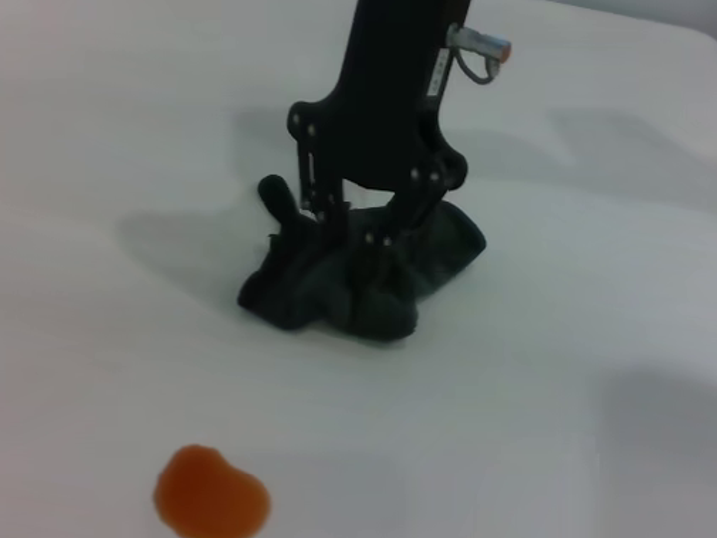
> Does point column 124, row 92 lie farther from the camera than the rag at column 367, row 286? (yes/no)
Yes
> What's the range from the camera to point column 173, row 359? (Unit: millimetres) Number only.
397
